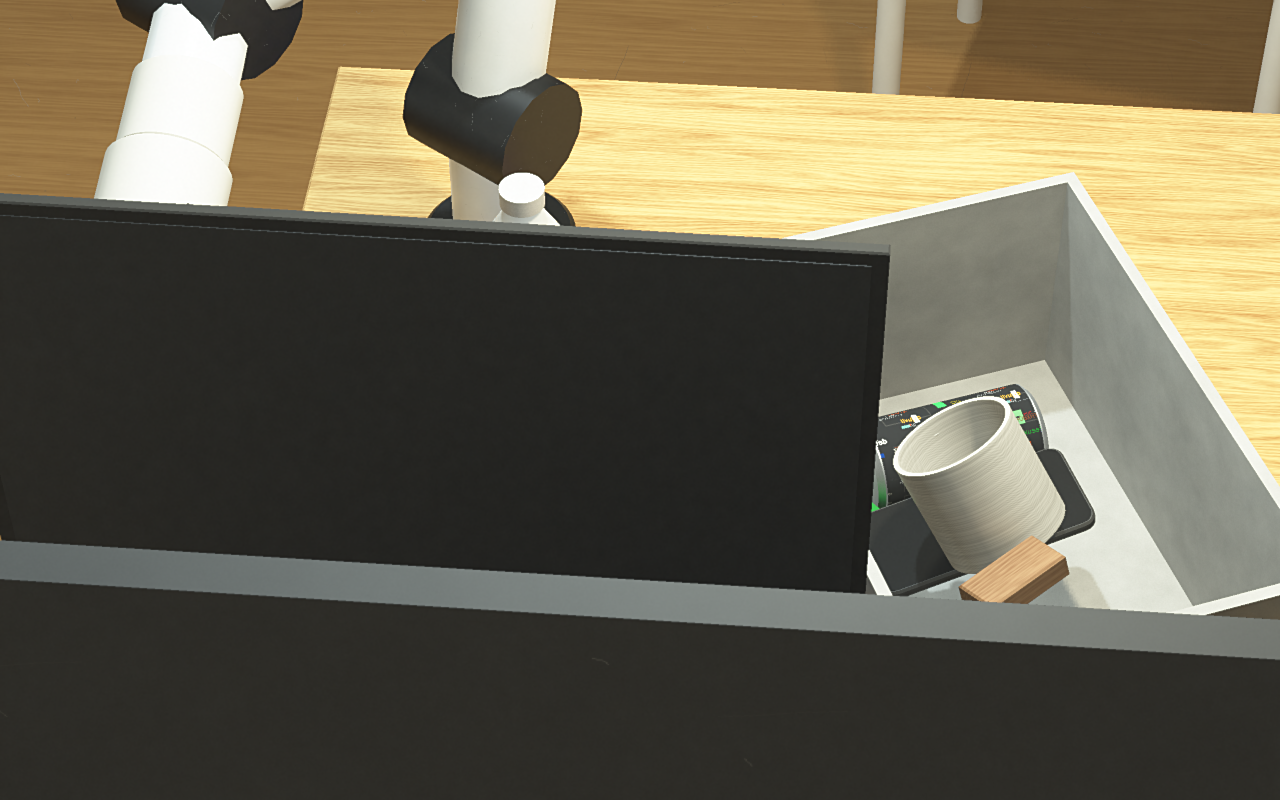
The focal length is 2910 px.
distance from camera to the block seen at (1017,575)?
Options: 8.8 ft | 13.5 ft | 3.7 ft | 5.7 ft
5.7 ft
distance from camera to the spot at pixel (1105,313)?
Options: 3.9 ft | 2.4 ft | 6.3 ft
6.3 ft
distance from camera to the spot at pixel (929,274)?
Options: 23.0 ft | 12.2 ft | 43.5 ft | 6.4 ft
6.4 ft
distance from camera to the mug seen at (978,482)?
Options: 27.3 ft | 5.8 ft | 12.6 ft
5.8 ft
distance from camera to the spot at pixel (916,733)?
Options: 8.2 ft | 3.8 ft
3.8 ft
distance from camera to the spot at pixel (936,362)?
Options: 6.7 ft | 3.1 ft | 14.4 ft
6.7 ft
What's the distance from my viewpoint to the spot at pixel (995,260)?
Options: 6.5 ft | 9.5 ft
6.5 ft
